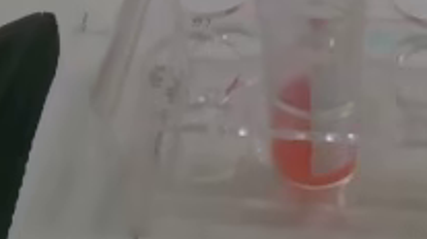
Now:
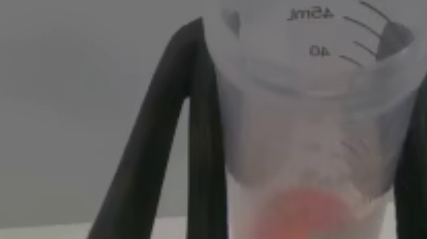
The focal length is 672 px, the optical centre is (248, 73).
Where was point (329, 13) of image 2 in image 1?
out of view
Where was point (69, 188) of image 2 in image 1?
out of view
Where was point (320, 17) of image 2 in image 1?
out of view
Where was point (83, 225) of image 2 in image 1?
out of view
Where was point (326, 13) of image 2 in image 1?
out of view
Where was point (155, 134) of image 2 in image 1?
on the gripper
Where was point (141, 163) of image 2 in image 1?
on the gripper
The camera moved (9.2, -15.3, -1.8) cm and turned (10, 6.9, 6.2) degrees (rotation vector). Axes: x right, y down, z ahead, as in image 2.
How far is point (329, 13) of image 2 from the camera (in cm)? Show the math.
Same point in image 1: out of view, so can't triangulate
Estimated depth ≈ 12.5 cm
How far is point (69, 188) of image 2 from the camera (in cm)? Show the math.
Same point in image 1: out of view, so can't triangulate
Estimated depth ≈ 41.5 cm
